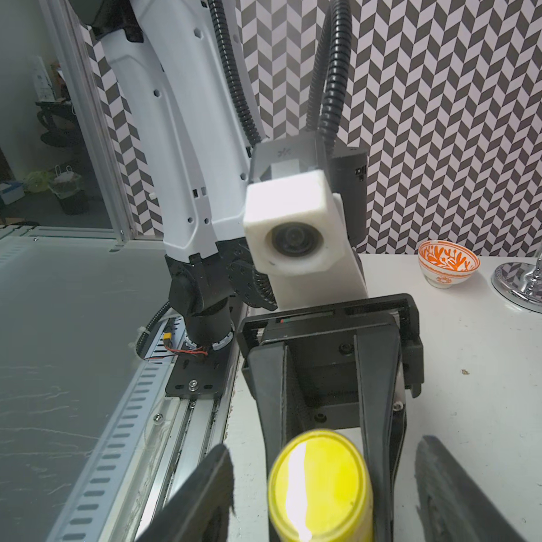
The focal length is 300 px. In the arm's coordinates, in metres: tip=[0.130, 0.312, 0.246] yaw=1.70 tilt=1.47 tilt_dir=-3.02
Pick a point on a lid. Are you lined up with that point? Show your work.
Lid: pixel (318, 478)
Where the gripper would land, going straight down: (309, 457)
Offset right in the image ~ 0.003 m
Offset up in the image ~ -0.004 m
Image right, in the arm's axes = (cos(yaw), sin(yaw)) = (cos(1.70), sin(1.70)) = (-0.129, 0.992)
Image up, in the arm's axes = (-sin(yaw), cos(yaw)) = (-0.992, -0.129)
Move = offset right * image right + offset up * image up = 0.003 * (-0.129, 0.992) + (-0.004) * (-0.992, -0.129) = (0.004, 0.003) m
Target = tip + move = (0.130, 0.312) + (0.004, 0.003) = (0.134, 0.315) m
Distance to move = sqrt(0.004**2 + 0.003**2) = 0.005 m
Lined up (within 0.02 m)? 0.005 < 0.02, so yes
